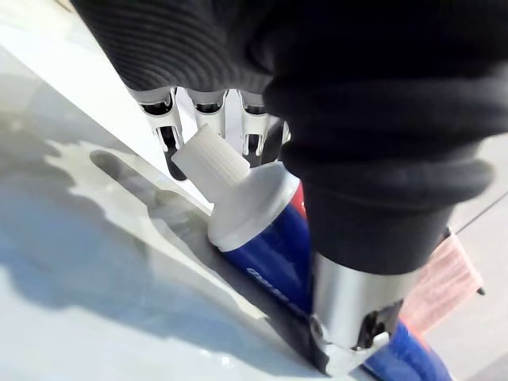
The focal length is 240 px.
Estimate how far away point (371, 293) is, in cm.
7.3
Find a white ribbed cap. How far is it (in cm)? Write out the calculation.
Pixel: (210, 163)
Opposite edges: (192, 181), (229, 146)
Size in the image = sqrt((229 - 192)^2 + (181 - 146)^2) = 51 px
Actual size ≈ 2.0 cm
Depth = focal length * actual size / size in the image = 240 * 2.0 / 51 = 9.4 cm
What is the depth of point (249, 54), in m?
0.06
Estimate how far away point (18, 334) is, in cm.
3.5
